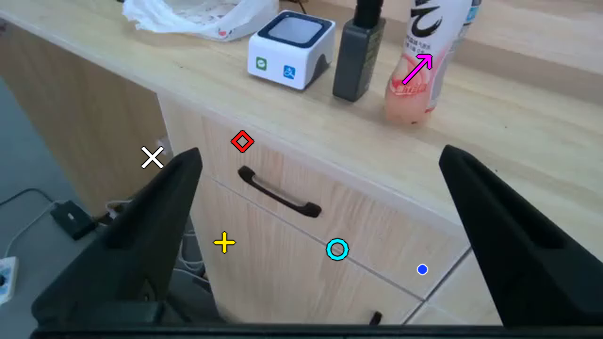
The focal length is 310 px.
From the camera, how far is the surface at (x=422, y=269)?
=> Around 343 mm.
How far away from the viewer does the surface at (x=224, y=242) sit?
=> The surface at (x=224, y=242) sits about 671 mm away.
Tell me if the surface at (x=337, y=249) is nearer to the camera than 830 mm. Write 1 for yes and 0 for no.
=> 1
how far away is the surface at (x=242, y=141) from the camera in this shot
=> Approximately 396 mm.
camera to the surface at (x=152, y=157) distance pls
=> The surface at (x=152, y=157) sits about 1470 mm away.
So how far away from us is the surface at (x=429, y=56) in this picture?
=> I'd say 333 mm.
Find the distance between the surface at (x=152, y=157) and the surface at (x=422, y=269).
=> They're about 1419 mm apart.
